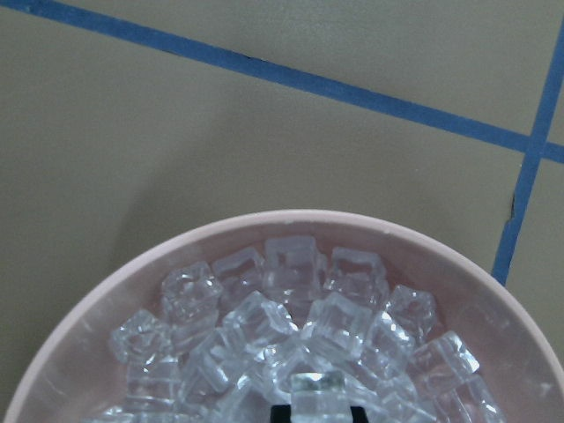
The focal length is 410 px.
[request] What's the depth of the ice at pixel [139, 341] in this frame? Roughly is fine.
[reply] roughly 18 cm
